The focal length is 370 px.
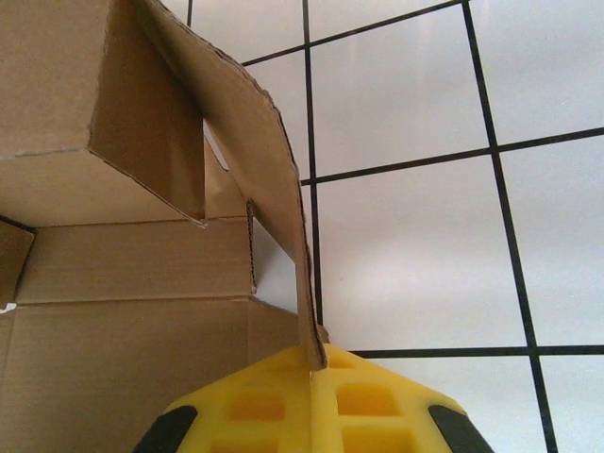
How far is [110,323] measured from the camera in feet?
0.715

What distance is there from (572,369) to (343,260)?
0.374 feet

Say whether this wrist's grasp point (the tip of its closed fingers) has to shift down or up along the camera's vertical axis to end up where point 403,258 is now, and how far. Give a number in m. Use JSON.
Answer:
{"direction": "up", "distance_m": 0.020}

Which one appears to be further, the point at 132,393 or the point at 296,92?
the point at 296,92

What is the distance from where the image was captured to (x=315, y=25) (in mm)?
255

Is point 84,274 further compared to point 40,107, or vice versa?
point 84,274

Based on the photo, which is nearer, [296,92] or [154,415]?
[154,415]

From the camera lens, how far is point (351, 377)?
7.3cm

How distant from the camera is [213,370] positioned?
207mm

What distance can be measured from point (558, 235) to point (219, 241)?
177mm

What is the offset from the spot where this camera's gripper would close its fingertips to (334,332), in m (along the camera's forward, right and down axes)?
(0.106, 0.015, 0.020)

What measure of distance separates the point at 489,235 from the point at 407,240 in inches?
1.56

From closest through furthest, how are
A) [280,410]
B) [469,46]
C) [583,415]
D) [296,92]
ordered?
1. [280,410]
2. [583,415]
3. [469,46]
4. [296,92]

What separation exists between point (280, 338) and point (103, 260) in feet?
0.384

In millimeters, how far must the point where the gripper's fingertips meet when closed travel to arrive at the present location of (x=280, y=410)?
23

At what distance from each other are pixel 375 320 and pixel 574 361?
87 millimetres

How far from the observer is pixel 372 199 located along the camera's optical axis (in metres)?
0.210

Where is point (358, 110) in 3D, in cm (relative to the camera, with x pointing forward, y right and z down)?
(22.7, 3.4, -7.3)

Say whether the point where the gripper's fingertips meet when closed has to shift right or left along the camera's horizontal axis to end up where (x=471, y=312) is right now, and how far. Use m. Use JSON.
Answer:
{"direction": "right", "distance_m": 0.080}

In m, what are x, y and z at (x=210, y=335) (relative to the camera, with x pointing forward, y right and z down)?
(0.212, -0.052, 0.060)

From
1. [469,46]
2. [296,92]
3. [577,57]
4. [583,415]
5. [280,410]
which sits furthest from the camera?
[296,92]

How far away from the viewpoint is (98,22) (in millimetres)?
89

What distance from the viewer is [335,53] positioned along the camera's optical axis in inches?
9.58

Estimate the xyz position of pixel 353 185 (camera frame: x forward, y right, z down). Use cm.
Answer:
(21.6, 3.0, -2.6)

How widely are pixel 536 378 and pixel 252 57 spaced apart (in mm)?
258

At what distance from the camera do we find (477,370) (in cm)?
17.2

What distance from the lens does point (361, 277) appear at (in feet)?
0.659
